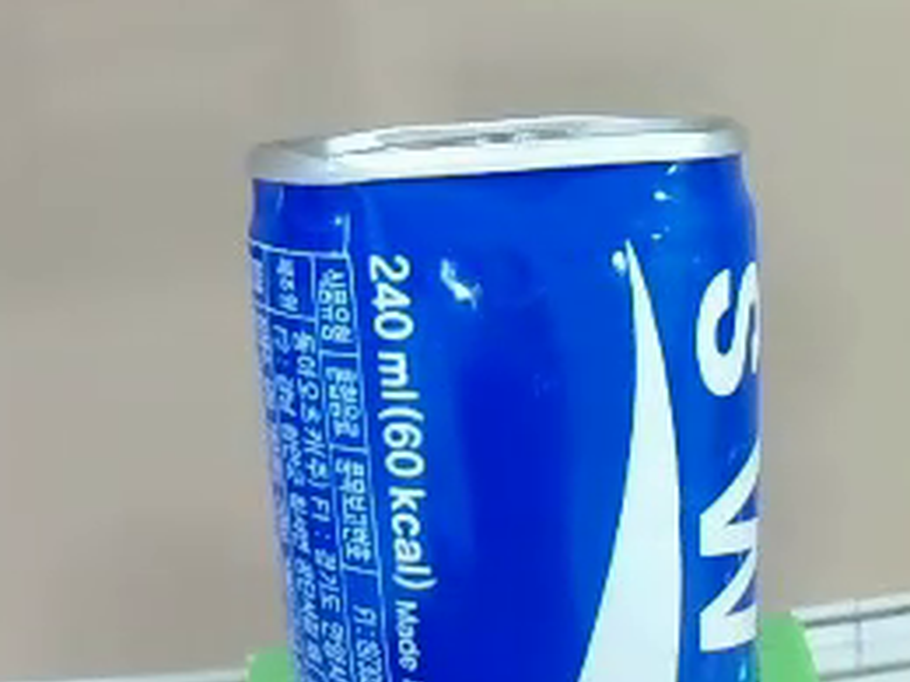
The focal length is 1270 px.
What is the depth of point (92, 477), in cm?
45.3
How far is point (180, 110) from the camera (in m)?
0.430
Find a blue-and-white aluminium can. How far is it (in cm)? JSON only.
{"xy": [505, 313], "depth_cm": 10.3}
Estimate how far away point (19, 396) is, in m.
0.449
